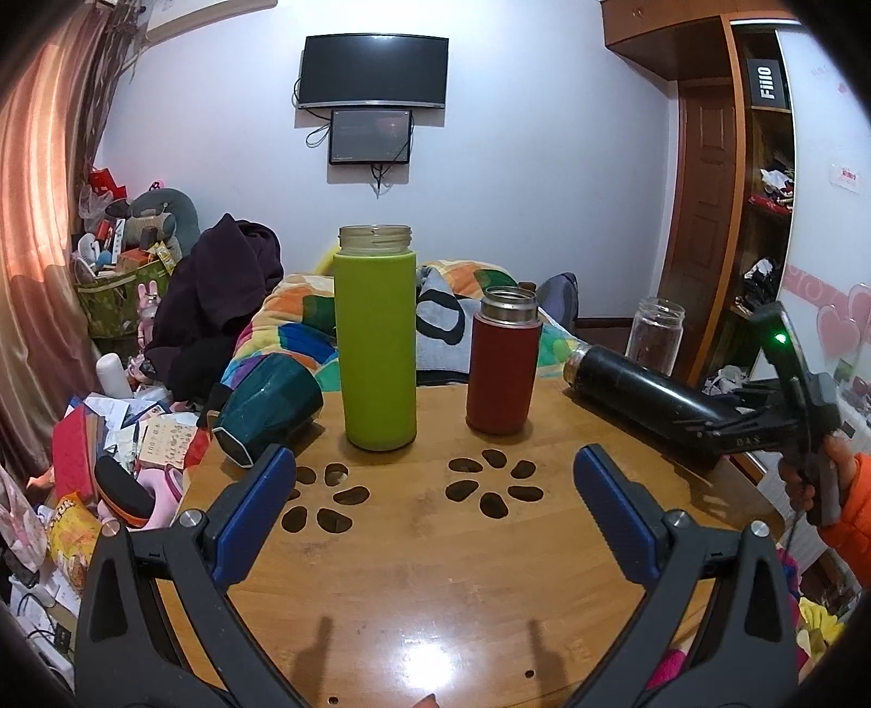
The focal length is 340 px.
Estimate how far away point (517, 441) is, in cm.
29.4
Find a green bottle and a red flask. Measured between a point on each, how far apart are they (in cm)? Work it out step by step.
Green bottle: pixel (373, 264), depth ≈ 21.3 cm
Red flask: pixel (506, 328), depth ≈ 25.8 cm
Offset across the image ≈ 10.4 cm
Depth offset = 25.8 − 21.3 = 4.5 cm
Total distance = √(offset across the image² + depth offset²) = √(10.4² + 4.5²) = 11.3 cm
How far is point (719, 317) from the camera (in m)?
1.082
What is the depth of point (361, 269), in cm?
21.4
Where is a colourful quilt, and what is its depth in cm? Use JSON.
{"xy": [294, 323], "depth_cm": 72.4}
